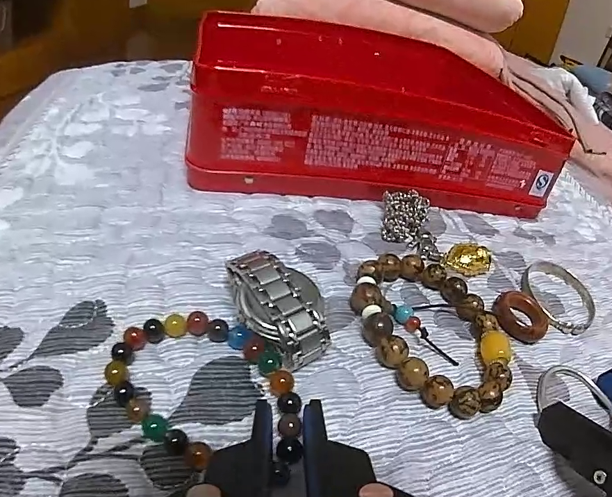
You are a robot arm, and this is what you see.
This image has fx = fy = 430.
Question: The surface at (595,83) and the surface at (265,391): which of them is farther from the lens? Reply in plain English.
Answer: Farther: the surface at (595,83)

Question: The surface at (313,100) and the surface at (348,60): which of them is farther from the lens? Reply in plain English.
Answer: Farther: the surface at (348,60)

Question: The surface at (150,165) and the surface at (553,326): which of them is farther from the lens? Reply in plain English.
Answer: Farther: the surface at (150,165)

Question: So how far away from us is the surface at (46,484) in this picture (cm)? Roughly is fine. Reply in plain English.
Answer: 9 centimeters.

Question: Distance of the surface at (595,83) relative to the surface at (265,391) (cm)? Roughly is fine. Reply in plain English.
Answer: Best guess: 228 centimeters.

